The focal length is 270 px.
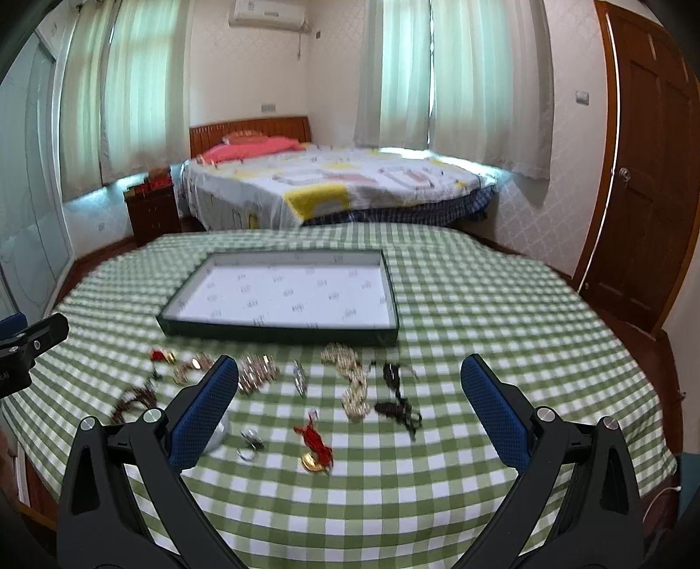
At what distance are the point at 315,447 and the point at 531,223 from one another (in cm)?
180.3

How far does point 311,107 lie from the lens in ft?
8.520

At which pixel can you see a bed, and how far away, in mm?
[333,184], 837 mm

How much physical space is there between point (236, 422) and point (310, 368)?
0.106 m

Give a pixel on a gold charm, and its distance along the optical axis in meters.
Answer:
(316, 447), 0.209 meters

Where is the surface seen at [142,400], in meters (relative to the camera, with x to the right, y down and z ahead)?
(-0.244, 0.139, 0.224)

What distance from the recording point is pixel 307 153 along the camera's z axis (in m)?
1.937

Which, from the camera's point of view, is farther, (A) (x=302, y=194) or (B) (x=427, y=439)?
(A) (x=302, y=194)

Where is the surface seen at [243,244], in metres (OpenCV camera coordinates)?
(-0.250, -0.090, 0.595)

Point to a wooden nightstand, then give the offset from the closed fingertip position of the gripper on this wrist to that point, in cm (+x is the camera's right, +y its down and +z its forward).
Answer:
(153,210), offset (-163.5, -63.2, 162.2)

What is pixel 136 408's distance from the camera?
21.4cm

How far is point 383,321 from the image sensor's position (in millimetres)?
365

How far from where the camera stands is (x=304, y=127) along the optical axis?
2.715m

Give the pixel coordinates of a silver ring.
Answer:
(253,442)

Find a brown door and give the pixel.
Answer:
[648, 175]

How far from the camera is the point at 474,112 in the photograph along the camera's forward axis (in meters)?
1.332

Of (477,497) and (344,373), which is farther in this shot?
(344,373)

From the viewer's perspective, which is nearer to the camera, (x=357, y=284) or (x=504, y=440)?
(x=504, y=440)

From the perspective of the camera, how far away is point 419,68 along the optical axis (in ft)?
4.785

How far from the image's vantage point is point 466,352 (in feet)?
1.028

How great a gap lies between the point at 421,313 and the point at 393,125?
194.7cm

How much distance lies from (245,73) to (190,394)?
123.45 inches
